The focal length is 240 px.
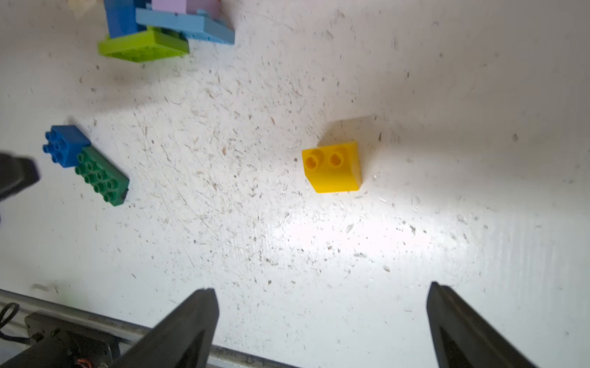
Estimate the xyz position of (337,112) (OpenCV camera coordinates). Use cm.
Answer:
(3.2, -4.9, 16.9)

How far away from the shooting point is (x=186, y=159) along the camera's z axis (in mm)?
233

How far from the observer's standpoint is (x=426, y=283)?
0.17 meters

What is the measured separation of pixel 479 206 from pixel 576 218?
50mm

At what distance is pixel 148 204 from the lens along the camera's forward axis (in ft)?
0.88

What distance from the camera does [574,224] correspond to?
128 millimetres

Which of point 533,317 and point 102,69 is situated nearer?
point 533,317

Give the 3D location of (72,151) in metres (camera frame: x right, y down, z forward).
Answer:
(-0.234, -0.034, 0.276)

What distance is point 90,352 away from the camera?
35.3 cm

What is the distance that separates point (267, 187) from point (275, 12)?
0.12m

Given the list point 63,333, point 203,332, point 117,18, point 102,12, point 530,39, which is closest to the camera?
point 203,332

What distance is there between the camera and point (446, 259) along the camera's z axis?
0.16 m

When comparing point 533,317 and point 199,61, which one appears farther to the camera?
point 199,61

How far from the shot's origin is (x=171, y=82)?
0.727 ft

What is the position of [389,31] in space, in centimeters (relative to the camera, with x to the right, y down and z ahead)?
(6.2, -9.3, 14.5)

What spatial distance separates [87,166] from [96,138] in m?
0.03

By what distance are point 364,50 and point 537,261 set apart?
0.17 metres

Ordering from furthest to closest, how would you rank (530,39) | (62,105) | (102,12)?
(62,105) → (102,12) → (530,39)

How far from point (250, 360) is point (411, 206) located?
0.22 meters

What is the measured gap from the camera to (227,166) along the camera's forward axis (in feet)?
0.71

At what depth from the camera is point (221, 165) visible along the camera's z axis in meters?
0.22

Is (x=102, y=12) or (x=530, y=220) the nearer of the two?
(x=530, y=220)

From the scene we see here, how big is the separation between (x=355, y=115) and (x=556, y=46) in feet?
0.38
